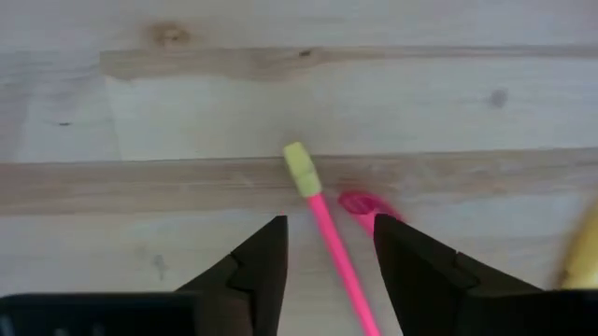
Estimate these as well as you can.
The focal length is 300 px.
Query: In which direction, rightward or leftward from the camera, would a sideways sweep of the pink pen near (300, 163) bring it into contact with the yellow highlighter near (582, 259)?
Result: rightward
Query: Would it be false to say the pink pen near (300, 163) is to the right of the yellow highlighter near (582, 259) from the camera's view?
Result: yes
